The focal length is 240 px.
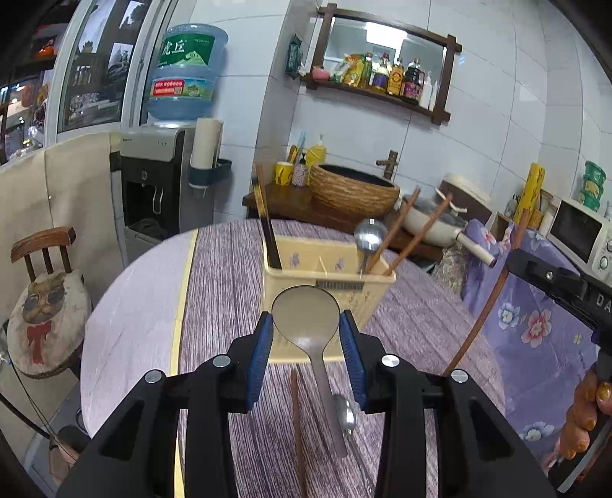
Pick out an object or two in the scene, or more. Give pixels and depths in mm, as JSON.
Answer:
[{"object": "cream utensil basket", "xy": [367, 297], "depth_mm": 249}, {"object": "steel spoon", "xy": [308, 326], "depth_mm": 124}]

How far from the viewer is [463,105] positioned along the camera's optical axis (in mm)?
832

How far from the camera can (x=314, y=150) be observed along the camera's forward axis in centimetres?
107.5

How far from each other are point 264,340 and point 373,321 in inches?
13.42

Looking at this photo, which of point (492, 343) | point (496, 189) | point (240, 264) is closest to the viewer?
point (240, 264)

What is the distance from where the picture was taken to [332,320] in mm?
126

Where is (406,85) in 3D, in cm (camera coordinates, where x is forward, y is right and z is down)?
(79.2, 45.6, -78.9)

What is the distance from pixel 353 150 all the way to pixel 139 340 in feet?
3.856

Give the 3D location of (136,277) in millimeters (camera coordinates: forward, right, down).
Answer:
(354, -317, 37)

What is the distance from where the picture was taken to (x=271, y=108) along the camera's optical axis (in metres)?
0.808

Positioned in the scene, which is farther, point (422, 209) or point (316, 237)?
point (422, 209)

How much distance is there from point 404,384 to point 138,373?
0.306 metres

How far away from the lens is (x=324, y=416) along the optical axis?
234 millimetres

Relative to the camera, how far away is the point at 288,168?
3.472 feet

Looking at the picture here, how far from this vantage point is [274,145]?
0.983m

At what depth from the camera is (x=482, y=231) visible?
2.371ft

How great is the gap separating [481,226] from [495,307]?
35.5 cm

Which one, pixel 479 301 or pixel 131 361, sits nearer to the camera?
pixel 131 361
